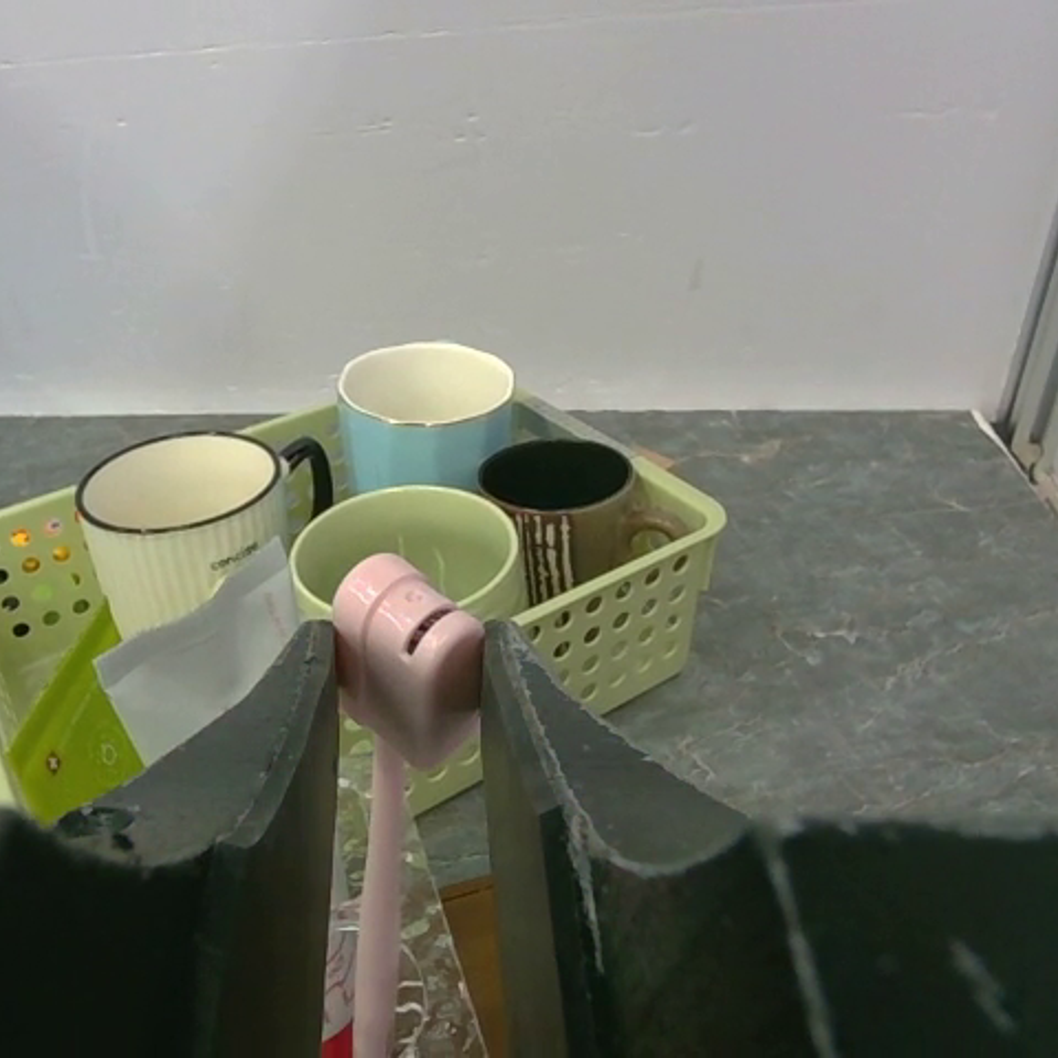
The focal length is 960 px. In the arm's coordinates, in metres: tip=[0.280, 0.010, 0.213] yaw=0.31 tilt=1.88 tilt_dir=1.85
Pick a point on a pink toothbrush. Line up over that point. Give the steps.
Pink toothbrush: at (411, 640)
Spot straight below the gripper: (412, 638)
Gap right in the image ≈ 0.001 m
Gap up in the image ≈ -0.013 m
Image right, in the arm's axes = (cos(yaw), sin(yaw)) = (cos(0.31), sin(0.31)) = (0.952, 0.305)
Image up, in the arm's axes = (-sin(yaw), cos(yaw)) = (-0.305, 0.952)
Move = gap right × image right + gap up × image up = 0.001 × (0.952, 0.305) + (-0.013) × (-0.305, 0.952) = (0.005, -0.012) m
Target = tip + move = (0.280, 0.010) + (0.005, -0.012) = (0.285, -0.002) m
Distance to move = √(0.005² + (-0.012)²) = 0.013 m
Lined up before moving (within 0.02 m)? 0.013 < 0.02, so yes
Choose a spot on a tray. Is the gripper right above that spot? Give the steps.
Tray: at (3, 567)
Spot straight below the gripper: (412, 638)
Gap right in the image ≈ -0.206 m
Gap up in the image ≈ 0.245 m
Image right, in the arm's axes = (cos(yaw), sin(yaw)) = (cos(0.31), sin(0.31)) = (0.952, 0.305)
Image up, in the arm's axes = (-sin(yaw), cos(yaw)) = (-0.305, 0.952)
Move = gap right × image right + gap up × image up = -0.206 × (0.952, 0.305) + 0.245 × (-0.305, 0.952) = (-0.271, 0.170) m
Target = tip + move = (0.280, 0.010) + (-0.271, 0.170) = (0.009, 0.180) m
Distance to move = √((-0.271)² + 0.170²) = 0.320 m
Lined up (within 0.02 m)? 0.320 ≥ 0.02, so no
